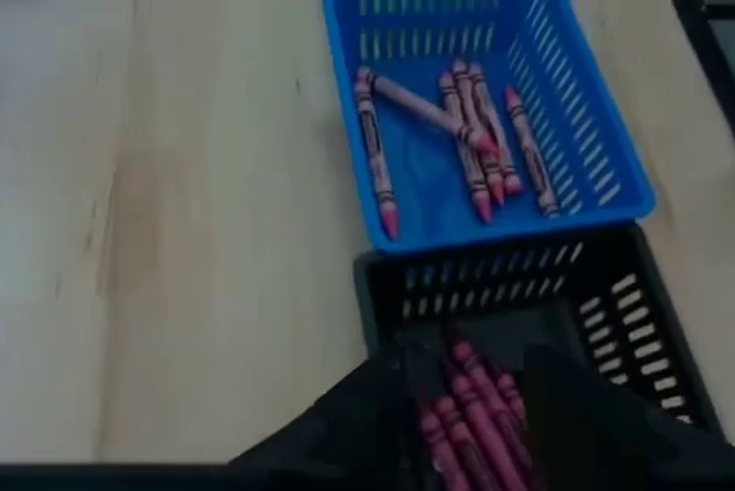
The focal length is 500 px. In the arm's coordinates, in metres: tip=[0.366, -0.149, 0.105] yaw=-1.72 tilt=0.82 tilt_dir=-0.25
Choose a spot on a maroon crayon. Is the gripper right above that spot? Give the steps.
Maroon crayon: at (443, 454)
Spot straight below the gripper: (425, 443)
Error right in the image ≈ 0.007 m
Error up in the image ≈ -0.004 m
Image right, in the arm's axes = (cos(yaw), sin(yaw)) = (cos(-1.72), sin(-1.72)) = (-0.149, -0.989)
Image up, in the arm's axes = (-sin(yaw), cos(yaw)) = (0.989, -0.149)
Move = error right * image right + error up * image up = 0.007 * (-0.149, -0.989) + (-0.004) * (0.989, -0.149) = (-0.005, -0.006) m
New position = tip + move = (0.366, -0.149) + (-0.005, -0.006) = (0.361, -0.155) m
Distance to move = sqrt((-0.005)^2 + (-0.006)^2) = 0.008 m
Lined up (within 0.02 m)? 0.008 < 0.02, so yes
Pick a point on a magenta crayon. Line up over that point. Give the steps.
Magenta crayon: at (449, 93)
Spot straight below the gripper: (425, 443)
Error right in the image ≈ 0.010 m
Error up in the image ≈ 0.178 m
Image right, in the arm's axes = (cos(yaw), sin(yaw)) = (cos(-1.72), sin(-1.72)) = (-0.149, -0.989)
Image up, in the arm's axes = (-sin(yaw), cos(yaw)) = (0.989, -0.149)
Move = error right * image right + error up * image up = 0.010 * (-0.149, -0.989) + 0.178 * (0.989, -0.149) = (0.175, -0.036) m
New position = tip + move = (0.366, -0.149) + (0.175, -0.036) = (0.541, -0.185) m
Distance to move = sqrt(0.175^2 + (-0.036)^2) = 0.179 m
Lined up before moving (within 0.02 m)? 0.179 >= 0.02, so no
